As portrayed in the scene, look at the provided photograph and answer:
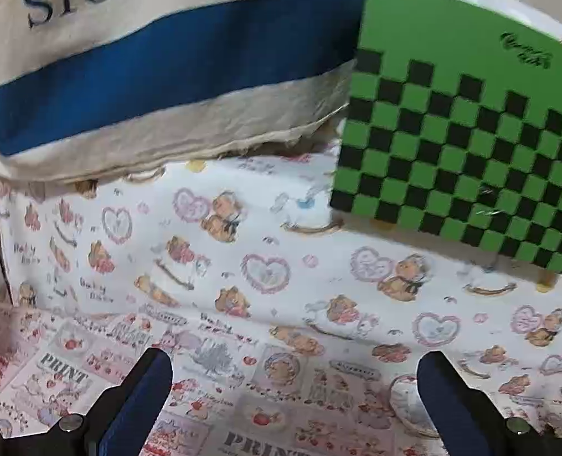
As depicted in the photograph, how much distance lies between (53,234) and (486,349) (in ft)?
1.369

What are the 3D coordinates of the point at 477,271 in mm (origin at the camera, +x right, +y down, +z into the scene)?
(133, 27, 202)

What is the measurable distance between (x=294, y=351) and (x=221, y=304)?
0.242ft

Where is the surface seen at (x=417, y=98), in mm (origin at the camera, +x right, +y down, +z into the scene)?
(68, -67, 153)

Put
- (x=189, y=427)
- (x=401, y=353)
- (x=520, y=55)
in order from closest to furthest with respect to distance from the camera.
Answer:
(x=520, y=55), (x=189, y=427), (x=401, y=353)

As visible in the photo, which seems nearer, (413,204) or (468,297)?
(413,204)

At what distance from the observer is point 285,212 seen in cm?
22.4

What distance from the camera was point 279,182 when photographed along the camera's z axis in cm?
22.6

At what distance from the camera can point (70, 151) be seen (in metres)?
0.221

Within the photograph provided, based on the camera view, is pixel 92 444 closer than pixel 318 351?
Yes

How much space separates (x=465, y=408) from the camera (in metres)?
0.071

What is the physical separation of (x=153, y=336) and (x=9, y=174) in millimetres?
213

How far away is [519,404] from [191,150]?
35.3 centimetres

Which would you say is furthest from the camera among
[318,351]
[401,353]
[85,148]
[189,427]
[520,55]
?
[318,351]

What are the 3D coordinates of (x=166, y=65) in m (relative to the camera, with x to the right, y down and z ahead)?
(-0.073, -0.106, 0.193)

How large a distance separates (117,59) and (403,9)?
6.94 inches

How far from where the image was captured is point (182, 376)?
23.2 cm

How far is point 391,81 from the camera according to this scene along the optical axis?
0.154 m

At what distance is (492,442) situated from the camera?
5.7cm

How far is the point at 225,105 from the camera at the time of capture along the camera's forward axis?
0.221 meters

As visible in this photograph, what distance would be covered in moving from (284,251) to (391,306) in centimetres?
8.6

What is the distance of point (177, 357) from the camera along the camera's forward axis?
250 mm
